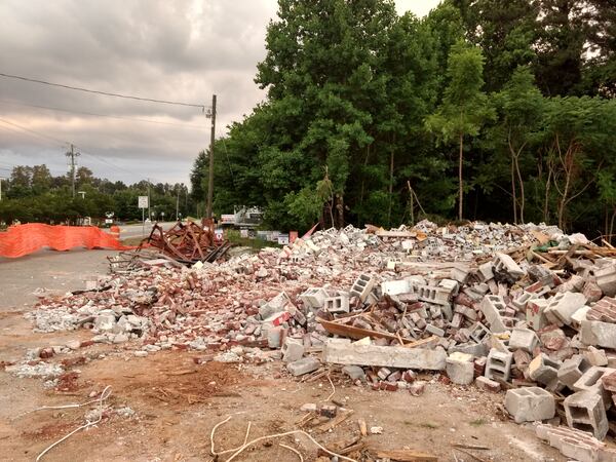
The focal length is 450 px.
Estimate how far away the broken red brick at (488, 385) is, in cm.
537.5
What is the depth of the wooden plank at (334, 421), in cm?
452.0
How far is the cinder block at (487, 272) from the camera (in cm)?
773.8
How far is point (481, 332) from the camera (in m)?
6.625
